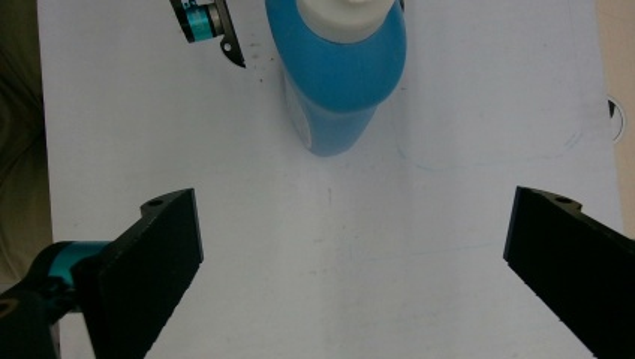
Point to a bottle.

(337, 74)

